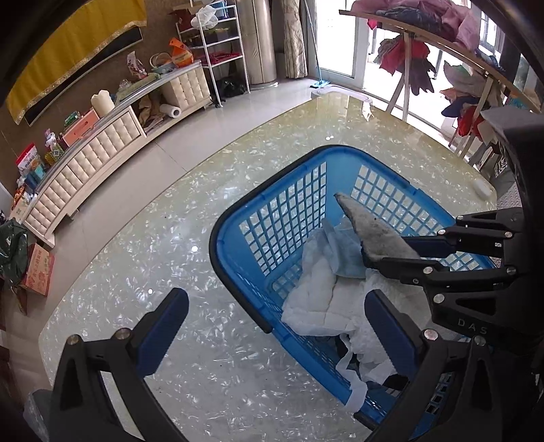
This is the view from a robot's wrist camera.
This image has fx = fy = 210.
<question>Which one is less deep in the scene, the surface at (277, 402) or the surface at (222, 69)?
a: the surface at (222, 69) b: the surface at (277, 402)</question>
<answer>b</answer>
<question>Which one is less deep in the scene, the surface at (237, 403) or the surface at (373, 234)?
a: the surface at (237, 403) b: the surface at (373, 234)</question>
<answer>b</answer>
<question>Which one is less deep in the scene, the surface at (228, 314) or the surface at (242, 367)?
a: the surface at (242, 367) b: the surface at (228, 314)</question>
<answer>a</answer>
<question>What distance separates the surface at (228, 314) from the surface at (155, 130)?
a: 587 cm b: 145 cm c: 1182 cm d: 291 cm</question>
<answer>b</answer>
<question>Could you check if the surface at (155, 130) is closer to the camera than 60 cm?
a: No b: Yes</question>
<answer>a</answer>
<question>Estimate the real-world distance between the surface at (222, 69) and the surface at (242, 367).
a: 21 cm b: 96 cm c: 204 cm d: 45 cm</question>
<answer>c</answer>
